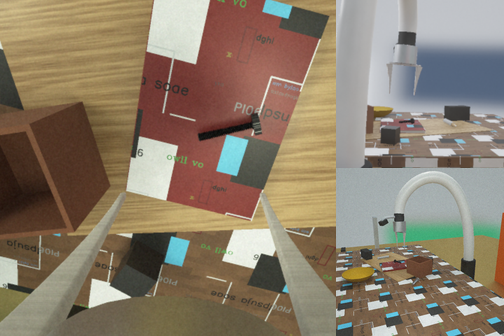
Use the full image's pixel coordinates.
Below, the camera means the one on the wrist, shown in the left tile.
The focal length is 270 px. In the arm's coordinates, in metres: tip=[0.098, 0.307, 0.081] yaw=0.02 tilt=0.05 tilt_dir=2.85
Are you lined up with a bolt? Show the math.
Bolt: at (233, 129)
Where the gripper would land: (203, 139)
Error right in the picture ~ 0.027 m
Error up in the picture ~ 0.014 m
Picture right, in the arm's axes = (cos(yaw), sin(yaw)) = (cos(0.02), sin(0.02)) = (1.000, 0.020)
Picture up, in the arm's axes = (-sin(yaw), cos(yaw)) = (-0.020, 1.000)
Move = error right * picture right + error up * picture up = 0.027 * (1.000, 0.020) + 0.014 * (-0.020, 1.000) = (0.027, 0.015) m
New position = tip + move = (0.098, 0.307) + (0.027, 0.015) = (0.125, 0.322) m
Distance to move = sqrt(0.027**2 + 0.015**2) = 0.031 m
Lined up (within 0.02 m)? 0.031 >= 0.02, so no
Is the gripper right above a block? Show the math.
Block: at (138, 270)
Where the gripper would land: (203, 139)
Error right in the picture ~ -0.071 m
Error up in the picture ~ -0.141 m
Picture right, in the arm's axes = (cos(yaw), sin(yaw)) = (cos(0.02), sin(0.02)) = (1.000, 0.020)
Picture up, in the arm's axes = (-sin(yaw), cos(yaw)) = (-0.020, 1.000)
Move = error right * picture right + error up * picture up = -0.071 * (1.000, 0.020) + (-0.141) * (-0.020, 1.000) = (-0.068, -0.142) m
New position = tip + move = (0.098, 0.307) + (-0.068, -0.142) = (0.030, 0.165) m
Distance to move = sqrt((-0.068)**2 + (-0.142)**2) = 0.157 m
Lined up (within 0.02 m)? 0.157 >= 0.02, so no
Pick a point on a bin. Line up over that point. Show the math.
Bin: at (18, 177)
Where the gripper would land: (203, 139)
Error right in the picture ~ -0.204 m
Error up in the picture ~ -0.048 m
Picture right, in the arm's axes = (cos(yaw), sin(yaw)) = (cos(0.02), sin(0.02)) = (1.000, 0.020)
Picture up, in the arm's axes = (-sin(yaw), cos(yaw)) = (-0.020, 1.000)
Move = error right * picture right + error up * picture up = -0.204 * (1.000, 0.020) + (-0.048) * (-0.020, 1.000) = (-0.203, -0.052) m
New position = tip + move = (0.098, 0.307) + (-0.203, -0.052) = (-0.105, 0.255) m
Distance to move = sqrt((-0.203)**2 + (-0.052)**2) = 0.210 m
Lined up before moving (within 0.02 m)? 0.210 >= 0.02, so no
